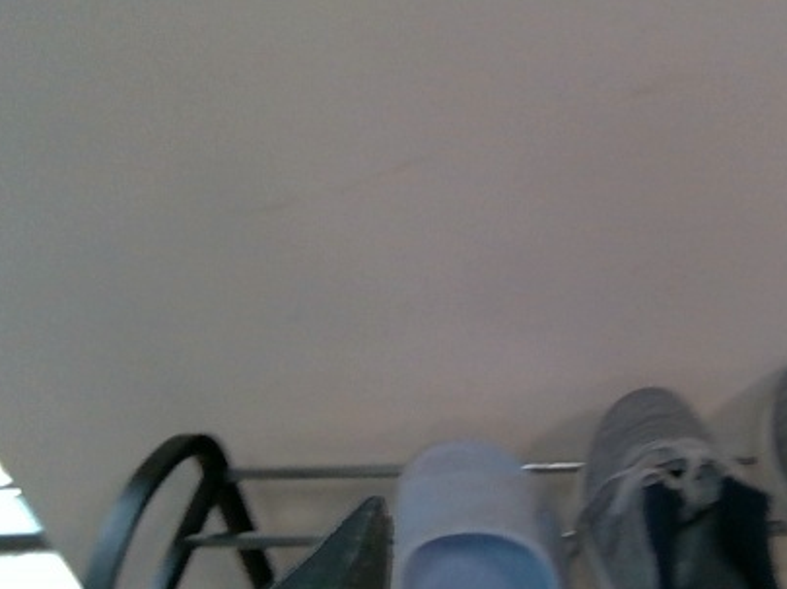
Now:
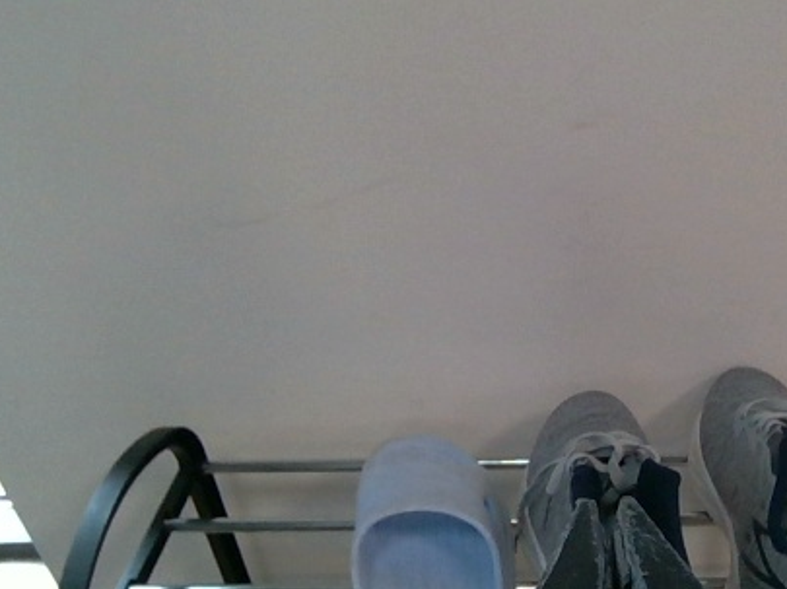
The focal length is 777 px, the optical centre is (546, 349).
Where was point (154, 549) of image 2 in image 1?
[176, 568]
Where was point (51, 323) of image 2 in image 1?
[54, 325]
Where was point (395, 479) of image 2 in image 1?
[438, 494]
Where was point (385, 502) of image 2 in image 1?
[431, 521]
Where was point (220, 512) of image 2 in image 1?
[245, 524]
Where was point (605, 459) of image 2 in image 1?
[677, 473]
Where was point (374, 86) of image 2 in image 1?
[404, 50]
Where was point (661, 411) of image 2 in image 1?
[724, 404]
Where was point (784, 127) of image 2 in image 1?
out of view
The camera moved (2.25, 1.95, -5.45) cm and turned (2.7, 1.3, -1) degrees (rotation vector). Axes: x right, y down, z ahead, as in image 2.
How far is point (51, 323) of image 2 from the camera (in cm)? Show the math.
Match in image 1: (54, 325)
Lens distortion: small
Without the rotation = (54, 325) rotated by (-2.7, -1.3, 1) degrees = (29, 353)
Shift in y = 353 - 323 = 30 px
Pixels from centre = 353 - 349 = 4 px
Depth = (focal length × move down - pixels from centre × move ahead) / shift = (777 × 1.95 - 4 × (-5.45)) / 30 = (1515.15 - (-21.8)) / 30 = 1536.95 / 30 = 51.2 cm
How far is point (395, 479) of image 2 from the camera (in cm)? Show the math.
Match in image 1: (438, 494)
Lens distortion: small
Without the rotation = (438, 494) rotated by (-2.7, -1.3, 1) degrees = (416, 531)
Shift in y = 531 - 479 = 52 px
Pixels from centre = 531 - 349 = 182 px
Depth = (focal length × move down - pixels from centre × move ahead) / shift = (777 × 1.95 - 182 × (-5.45)) / 52 = (1515.15 - (-991.9)) / 52 = 2507.05 / 52 = 48.2 cm
